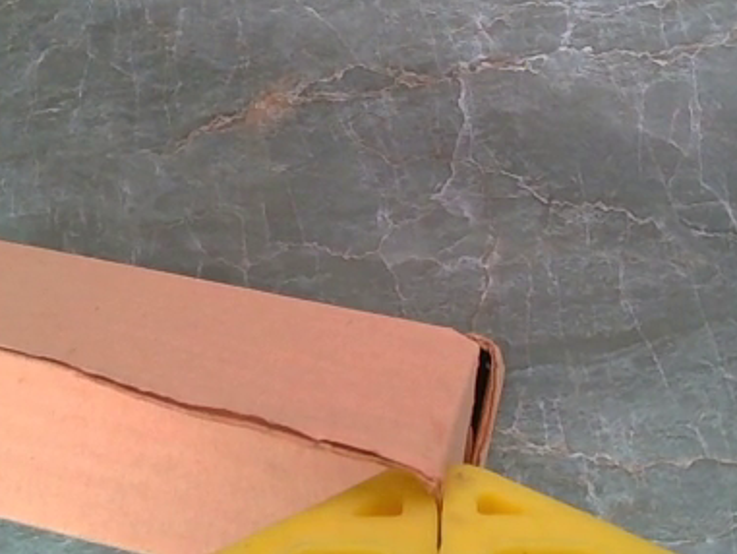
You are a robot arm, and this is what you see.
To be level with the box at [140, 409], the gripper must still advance 0.8 cm.
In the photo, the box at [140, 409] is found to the left of the gripper.
